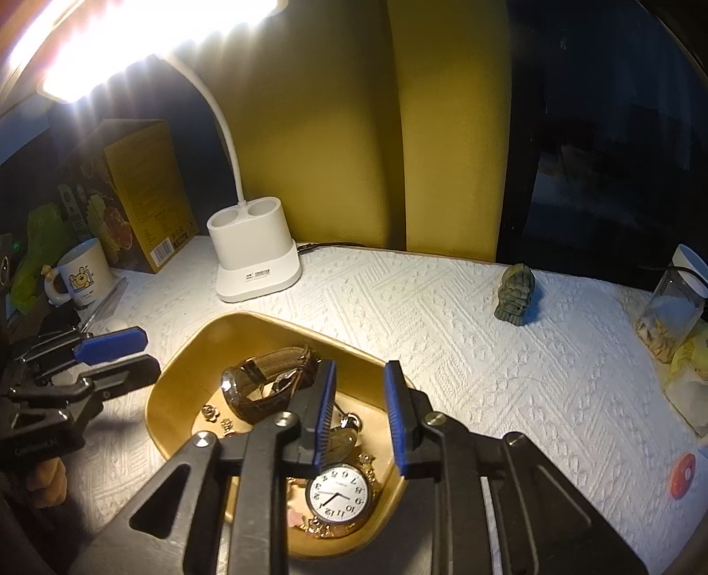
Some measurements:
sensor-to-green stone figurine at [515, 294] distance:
211 millimetres
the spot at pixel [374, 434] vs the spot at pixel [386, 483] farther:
the spot at pixel [374, 434]
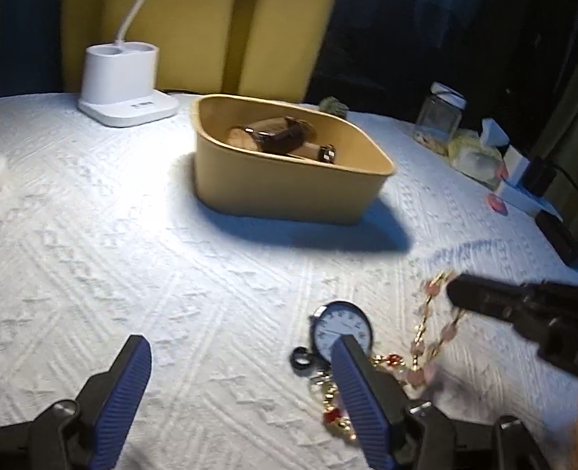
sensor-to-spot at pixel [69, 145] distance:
255 millimetres
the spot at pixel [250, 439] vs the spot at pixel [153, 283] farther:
the spot at pixel [153, 283]
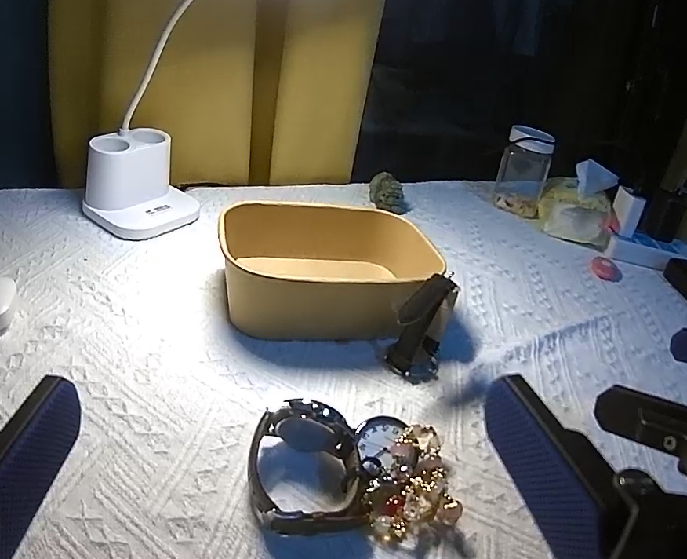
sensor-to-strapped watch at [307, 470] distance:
248 millimetres
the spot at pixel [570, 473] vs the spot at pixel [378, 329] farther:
the spot at pixel [378, 329]
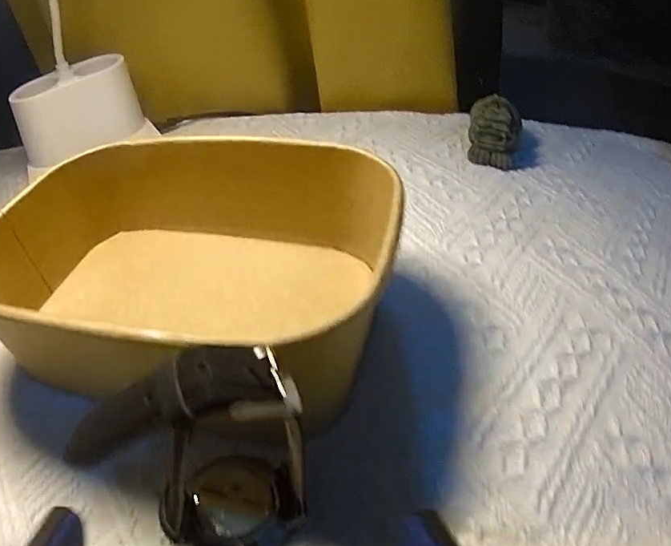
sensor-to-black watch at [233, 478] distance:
141 millimetres
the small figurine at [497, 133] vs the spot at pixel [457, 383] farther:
the small figurine at [497, 133]
